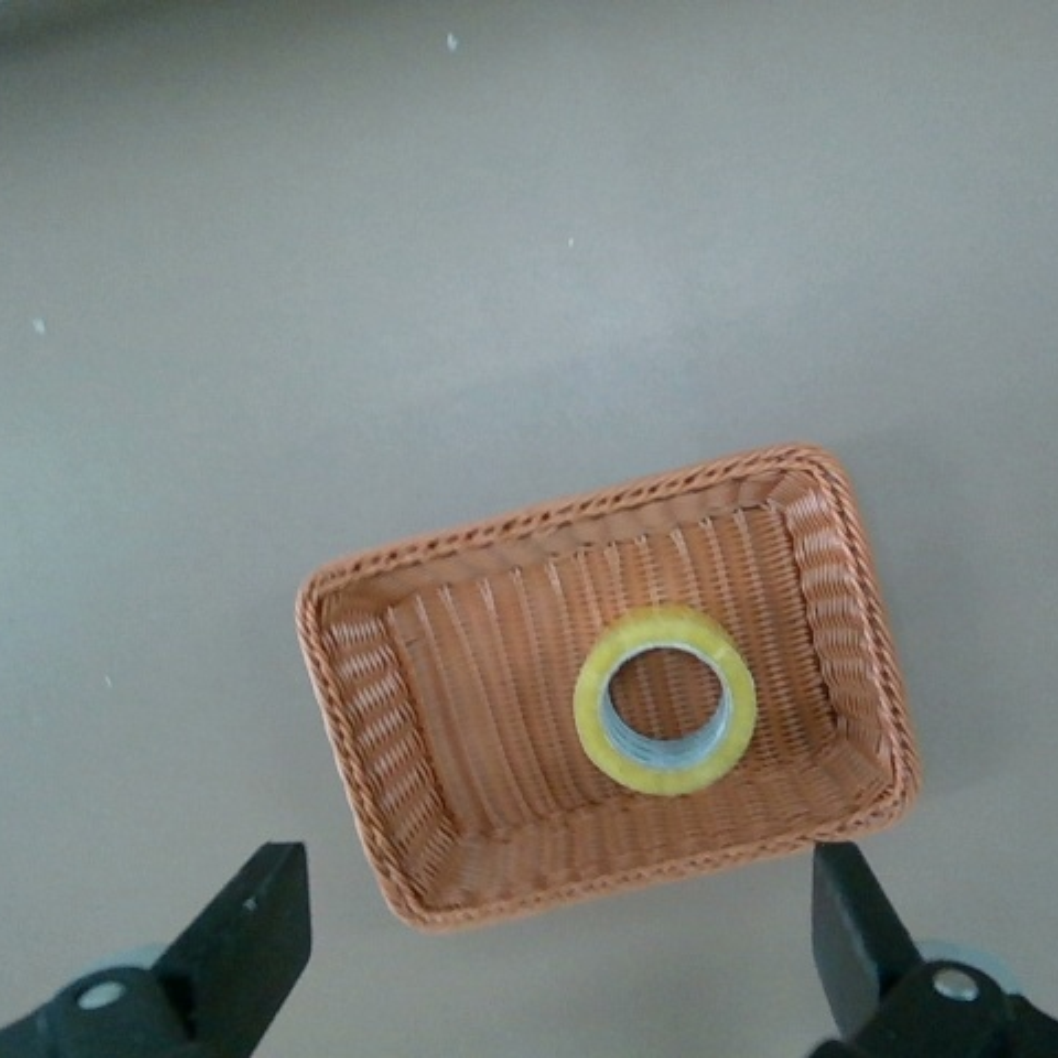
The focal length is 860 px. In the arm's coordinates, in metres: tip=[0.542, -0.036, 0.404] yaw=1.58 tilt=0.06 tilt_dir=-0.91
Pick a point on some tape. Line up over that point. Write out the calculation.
Tape: pixel (651, 765)
Where the gripper would land: (630, 558)
Offset right in the picture: about 0.012 m
Offset up in the picture: about -0.124 m
Picture right, in the arm's axes = (cos(yaw), sin(yaw)) = (cos(1.58), sin(1.58)) = (-0.009, 1.000)
Picture up, in the arm's axes = (-sin(yaw), cos(yaw)) = (-1.000, -0.009)
Move = offset right * picture right + offset up * picture up = 0.012 * (-0.009, 1.000) + (-0.124) * (-1.000, -0.009) = (0.124, 0.013) m
Target = tip + move = (0.542, -0.036) + (0.124, 0.013) = (0.666, -0.023) m
Length of the move = sqrt(0.124^2 + 0.013^2) = 0.125 m
Lined up already (within 0.02 m)? 0.125 >= 0.02, so no
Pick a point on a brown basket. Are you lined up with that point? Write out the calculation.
Brown basket: pixel (446, 640)
Where the gripper would land: (630, 558)
Offset right in the picture: about -0.126 m
Offset up in the picture: about -0.055 m
Picture right, in the arm's axes = (cos(yaw), sin(yaw)) = (cos(1.58), sin(1.58)) = (-0.009, 1.000)
Picture up, in the arm's axes = (-sin(yaw), cos(yaw)) = (-1.000, -0.009)
Move = offset right * picture right + offset up * picture up = -0.126 * (-0.009, 1.000) + (-0.055) * (-1.000, -0.009) = (0.056, -0.126) m
Target = tip + move = (0.542, -0.036) + (0.056, -0.126) = (0.598, -0.162) m
Length of the move = sqrt(0.056^2 + (-0.126)^2) = 0.138 m
Lined up (within 0.02 m)? 0.138 >= 0.02, so no
